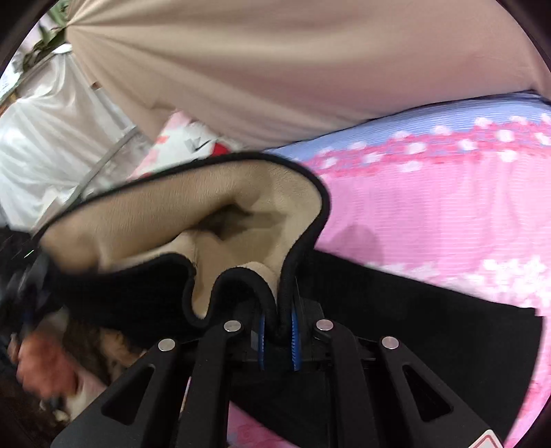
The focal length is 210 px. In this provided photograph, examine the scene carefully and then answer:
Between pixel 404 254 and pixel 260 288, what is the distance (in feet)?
0.54

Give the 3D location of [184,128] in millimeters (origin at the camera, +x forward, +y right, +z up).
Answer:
(698, -367, 392)

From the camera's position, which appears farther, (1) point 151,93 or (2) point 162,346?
(1) point 151,93

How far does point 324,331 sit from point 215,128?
79.5 cm

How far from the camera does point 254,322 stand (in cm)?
8.2

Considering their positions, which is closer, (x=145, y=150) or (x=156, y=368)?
(x=156, y=368)

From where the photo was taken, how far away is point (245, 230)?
160mm

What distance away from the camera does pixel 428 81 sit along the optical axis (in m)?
0.27

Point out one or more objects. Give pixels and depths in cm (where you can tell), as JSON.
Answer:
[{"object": "pants", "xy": [193, 221]}, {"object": "bed", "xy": [448, 214], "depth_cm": 18.0}]

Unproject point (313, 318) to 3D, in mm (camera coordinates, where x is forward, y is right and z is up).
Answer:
(83, 14, -37)

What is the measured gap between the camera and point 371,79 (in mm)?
319

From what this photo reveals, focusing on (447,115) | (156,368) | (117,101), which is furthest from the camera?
(117,101)

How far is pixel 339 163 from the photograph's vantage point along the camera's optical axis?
38.9 centimetres

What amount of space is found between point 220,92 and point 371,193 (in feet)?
1.69

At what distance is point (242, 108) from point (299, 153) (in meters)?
0.23

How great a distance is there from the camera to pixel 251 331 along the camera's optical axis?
0.08 meters

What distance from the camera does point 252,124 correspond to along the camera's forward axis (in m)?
0.61

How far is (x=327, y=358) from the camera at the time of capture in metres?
0.06
